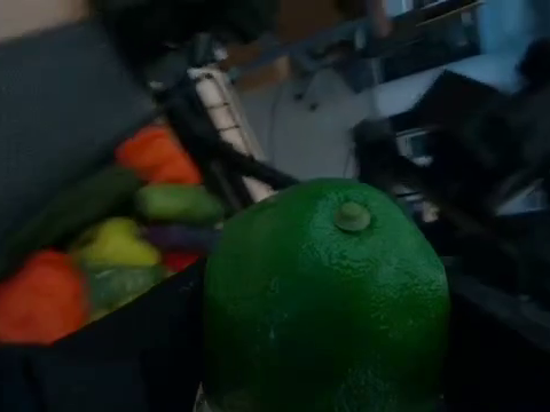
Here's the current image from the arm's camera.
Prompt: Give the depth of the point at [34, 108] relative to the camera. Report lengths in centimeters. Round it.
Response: around 32 cm

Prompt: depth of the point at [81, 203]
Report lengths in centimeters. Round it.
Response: around 28 cm

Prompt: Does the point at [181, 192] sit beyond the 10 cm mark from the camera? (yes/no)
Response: yes

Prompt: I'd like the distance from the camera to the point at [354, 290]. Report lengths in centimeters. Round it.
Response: around 7 cm

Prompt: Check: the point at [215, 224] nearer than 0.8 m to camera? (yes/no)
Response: yes

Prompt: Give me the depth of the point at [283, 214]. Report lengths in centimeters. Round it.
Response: around 8 cm

